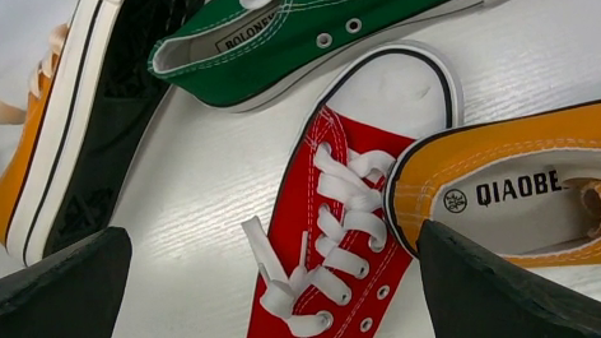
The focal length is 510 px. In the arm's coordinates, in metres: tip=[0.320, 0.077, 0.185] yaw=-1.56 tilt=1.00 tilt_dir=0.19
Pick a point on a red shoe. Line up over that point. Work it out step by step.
Red shoe: pixel (320, 282)
Where the gripper would land: (338, 230)
Error right in the picture ≈ -0.007 m
Error up in the picture ≈ -0.024 m
Picture right, in the arm's axes = (cos(yaw), sin(yaw)) = (cos(-1.56), sin(-1.56)) = (0.011, -1.000)
Picture up, in the arm's axes = (-sin(yaw), cos(yaw)) = (1.000, 0.011)
Move = error right × picture right + error up × picture up = -0.007 × (0.011, -1.000) + (-0.024) × (1.000, 0.011) = (-0.024, 0.007) m
Target = tip + move = (0.320, 0.077) + (-0.024, 0.007) = (0.296, 0.084) m
Distance to move = √((-0.024)² + 0.007²) = 0.025 m
Lined up to begin with (within 0.02 m)? 0.025 ≥ 0.02, so no
